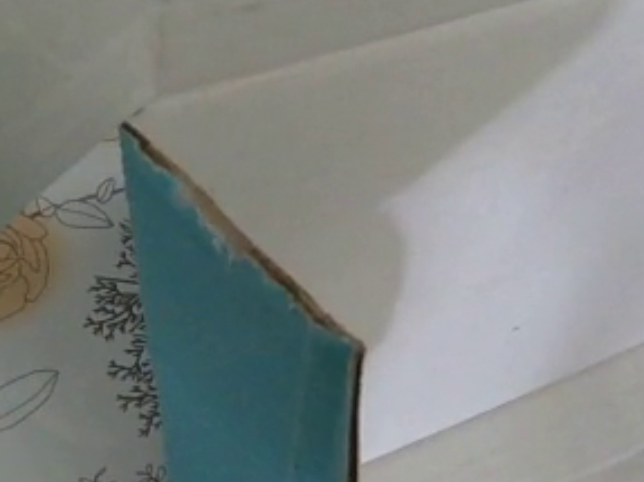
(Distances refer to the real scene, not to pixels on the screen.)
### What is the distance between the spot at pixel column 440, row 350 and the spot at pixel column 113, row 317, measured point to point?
71 mm.

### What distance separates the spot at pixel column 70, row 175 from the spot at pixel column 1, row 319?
35 mm.

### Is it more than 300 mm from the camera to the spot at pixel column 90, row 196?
No.

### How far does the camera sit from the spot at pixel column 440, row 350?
179 mm.

